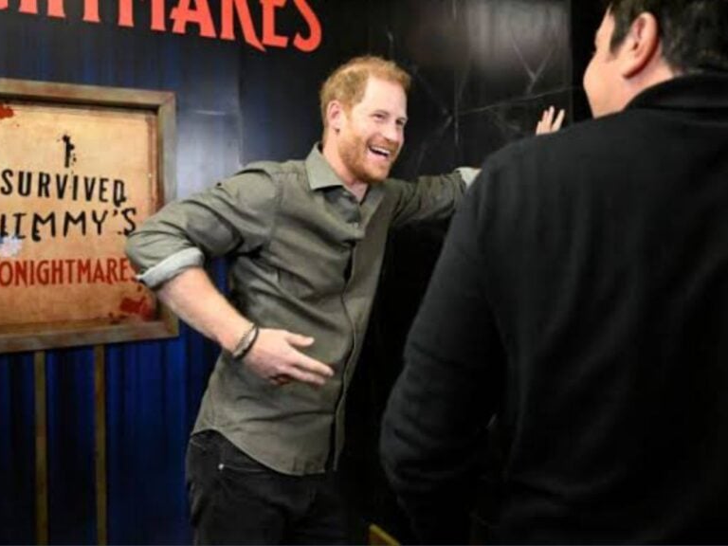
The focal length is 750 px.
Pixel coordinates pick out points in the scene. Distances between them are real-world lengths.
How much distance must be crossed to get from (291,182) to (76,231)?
83cm

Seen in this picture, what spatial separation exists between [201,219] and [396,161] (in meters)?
0.96

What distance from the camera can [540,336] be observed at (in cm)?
87

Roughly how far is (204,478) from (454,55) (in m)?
1.44

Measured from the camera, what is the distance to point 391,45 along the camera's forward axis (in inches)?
101

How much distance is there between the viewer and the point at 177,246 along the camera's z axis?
1.76 meters

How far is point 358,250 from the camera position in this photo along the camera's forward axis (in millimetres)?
2025

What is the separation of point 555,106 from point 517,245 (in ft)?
3.76

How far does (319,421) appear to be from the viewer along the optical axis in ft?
6.44

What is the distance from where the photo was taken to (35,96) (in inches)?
88.0

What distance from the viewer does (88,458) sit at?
2.38 meters

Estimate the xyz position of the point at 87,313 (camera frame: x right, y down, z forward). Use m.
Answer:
(-0.88, 0.13, 2.39)

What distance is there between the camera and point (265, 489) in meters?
1.88

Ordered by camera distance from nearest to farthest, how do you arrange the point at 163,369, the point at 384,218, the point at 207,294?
the point at 207,294 < the point at 384,218 < the point at 163,369

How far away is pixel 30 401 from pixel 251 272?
892 mm

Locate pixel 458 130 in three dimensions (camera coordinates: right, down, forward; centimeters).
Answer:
(29, -44, 232)

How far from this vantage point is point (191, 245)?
70.7 inches

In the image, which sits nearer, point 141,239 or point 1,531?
point 141,239

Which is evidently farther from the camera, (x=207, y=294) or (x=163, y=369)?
(x=163, y=369)

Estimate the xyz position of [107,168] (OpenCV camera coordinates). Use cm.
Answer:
(-82, -33, 239)

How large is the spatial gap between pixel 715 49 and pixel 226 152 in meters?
1.89

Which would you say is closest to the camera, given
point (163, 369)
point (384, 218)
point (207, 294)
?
point (207, 294)
